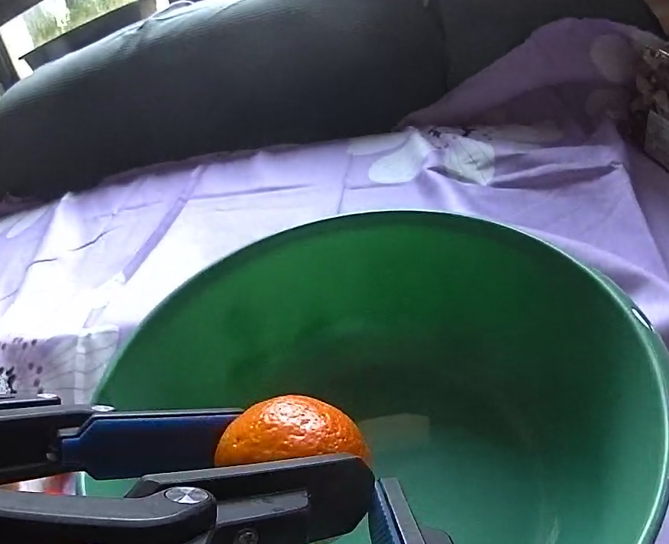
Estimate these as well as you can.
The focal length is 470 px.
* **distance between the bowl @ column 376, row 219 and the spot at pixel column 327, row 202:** 0.18m
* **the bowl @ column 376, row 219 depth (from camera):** 0.23m
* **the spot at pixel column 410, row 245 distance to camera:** 0.23m
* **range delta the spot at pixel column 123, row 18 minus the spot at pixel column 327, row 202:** 0.73m
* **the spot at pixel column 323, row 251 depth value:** 0.23m
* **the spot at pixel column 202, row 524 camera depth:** 0.06m
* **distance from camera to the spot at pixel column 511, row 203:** 0.35m
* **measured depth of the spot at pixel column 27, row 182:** 0.65m
